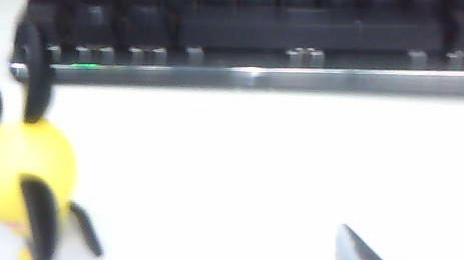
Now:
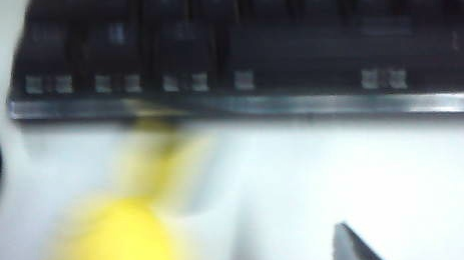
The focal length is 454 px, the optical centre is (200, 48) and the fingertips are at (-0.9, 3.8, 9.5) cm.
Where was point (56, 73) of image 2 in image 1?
[47, 43]
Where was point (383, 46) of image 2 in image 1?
[303, 30]
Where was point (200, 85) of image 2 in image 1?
[161, 58]
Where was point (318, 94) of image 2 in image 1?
[250, 66]
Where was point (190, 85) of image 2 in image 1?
[153, 58]
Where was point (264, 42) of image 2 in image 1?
[208, 22]
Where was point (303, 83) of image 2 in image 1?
[241, 58]
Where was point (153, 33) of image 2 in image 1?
[125, 14]
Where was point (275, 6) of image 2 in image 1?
out of view
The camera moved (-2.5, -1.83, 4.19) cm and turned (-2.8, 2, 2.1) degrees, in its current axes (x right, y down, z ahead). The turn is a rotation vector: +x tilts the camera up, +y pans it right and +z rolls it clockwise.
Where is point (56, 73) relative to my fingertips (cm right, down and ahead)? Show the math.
In image 1: (47, 43)
Lens distortion: small
With the camera's turn undone = (47, 43) rotated by (2.8, -2, -2.1) degrees = (28, 27)
Shift in y = 27 − 73 = -46 px
Pixels from centre = 27 − 48 = -21 px
Depth = (focal length × move down − pixels from centre × move ahead) / shift = (454 × (-1.83) − (-21) × 4.19) / (-46) = (-830.82 − (-87.99)) / (-46) = -742.83 / (-46) = 16.1 cm
Right of the camera = (x − centre x) × depth / focal length = (56 − 200) × 16.1 / 454 = -5.1 cm
Down from the camera = (y − centre y) × depth / focal length = (73 − 48) × 16.1 / 454 = 0.9 cm
Offset = (right, down, depth) − fingertips = (-5.1, 0.9, 16.1) − (-0.9, 3.8, 9.5) = (-4.2, -2.9, 6.6) cm
If I closed now, would that point be between the fingertips? no
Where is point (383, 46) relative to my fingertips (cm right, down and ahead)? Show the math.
In image 1: (303, 30)
Lens distortion: small
With the camera's turn undone = (303, 30) rotated by (2.8, -2, -2.1) degrees = (286, 4)
Shift in x = 286 − 383 = -97 px
Pixels from centre = 286 − 200 = 86 px
Depth = (focal length × move right − pixels from centre × move ahead) / shift = (454 × (-2.5) − 86 × 4.19) / (-97) = (-1135 − 360.34) / (-97) = -1495.34 / (-97) = 15.4 cm
Right of the camera = (x − centre x) × depth / focal length = (383 − 200) × 15.4 / 454 = 6.2 cm
Down from the camera = (y − centre y) × depth / focal length = (46 − 48) × 15.4 / 454 = -0.1 cm
Offset = (right, down, depth) − fingertips = (6.2, -0.1, 15.4) − (-0.9, 3.8, 9.5) = (7.1, -3.9, 5.9) cm
If I closed now, would that point be between the fingertips? no
